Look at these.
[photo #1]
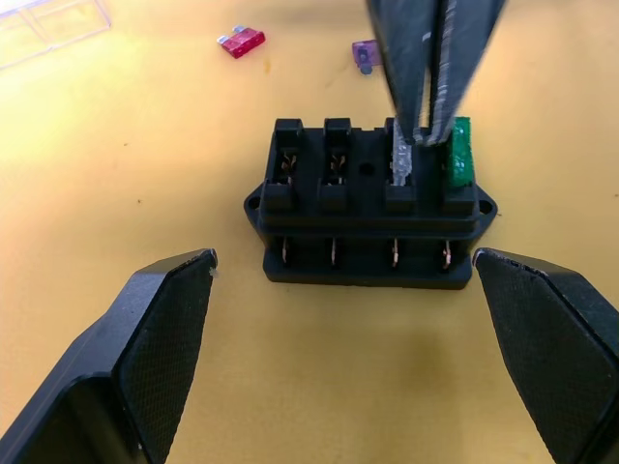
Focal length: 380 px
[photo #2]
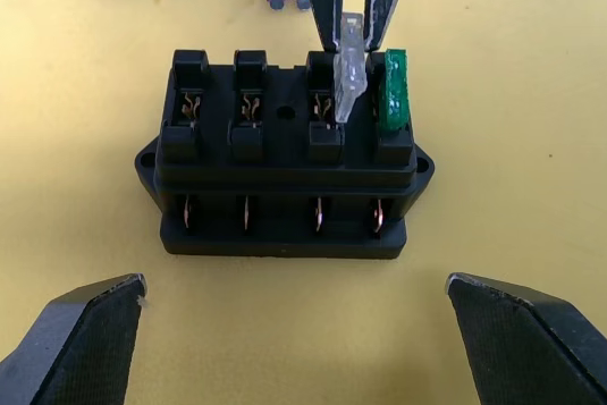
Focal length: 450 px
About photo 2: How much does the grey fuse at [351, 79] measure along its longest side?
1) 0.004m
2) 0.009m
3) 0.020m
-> 3
